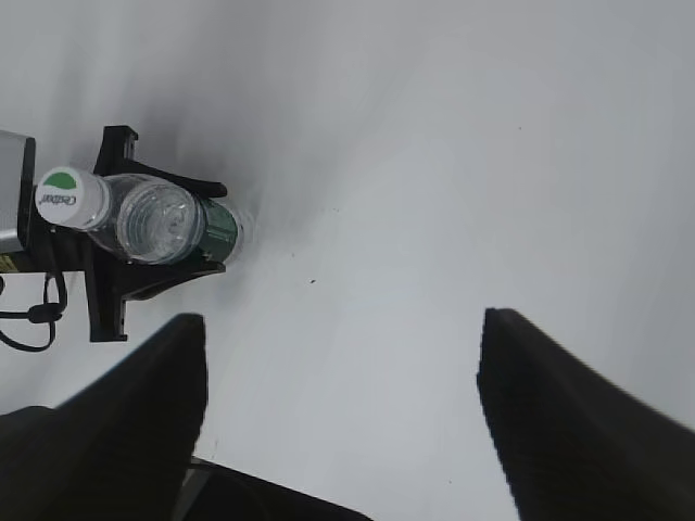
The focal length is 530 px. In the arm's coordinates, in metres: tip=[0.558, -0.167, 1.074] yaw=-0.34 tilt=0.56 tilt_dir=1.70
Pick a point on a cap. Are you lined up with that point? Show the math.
Cap: pixel (73, 198)
Going straight down, the gripper lands at: (442, 298)
Error right in the picture ≈ -0.178 m
Error up in the picture ≈ 0.059 m
Picture right, in the arm's axes = (cos(yaw), sin(yaw)) = (cos(-0.34), sin(-0.34)) = (0.943, -0.333)
Picture up, in the arm's axes = (-sin(yaw), cos(yaw)) = (0.333, 0.943)
Move = error right · picture right + error up · picture up = -0.178 · (0.943, -0.333) + 0.059 · (0.333, 0.943) = (-0.148, 0.115) m
Goal = tip + move = (0.558, -0.167) + (-0.148, 0.115) = (0.410, -0.052) m
Length of the move = √((-0.148)² + 0.115²) = 0.187 m
Lined up (within 0.02 m)? 0.187 ≥ 0.02, so no
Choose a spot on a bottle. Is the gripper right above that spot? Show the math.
Bottle: pixel (138, 216)
Going straight down, the gripper lands at: (442, 298)
Error right in the picture ≈ -0.172 m
Error up in the picture ≈ 0.055 m
Picture right, in the arm's axes = (cos(yaw), sin(yaw)) = (cos(-0.34), sin(-0.34)) = (0.943, -0.333)
Picture up, in the arm's axes = (-sin(yaw), cos(yaw)) = (0.333, 0.943)
Move = error right · picture right + error up · picture up = -0.172 · (0.943, -0.333) + 0.055 · (0.333, 0.943) = (-0.144, 0.109) m
Goal = tip + move = (0.558, -0.167) + (-0.144, 0.109) = (0.414, -0.058) m
Length of the move = √((-0.144)² + 0.109²) = 0.181 m
Lined up (within 0.02 m)? 0.181 ≥ 0.02, so no
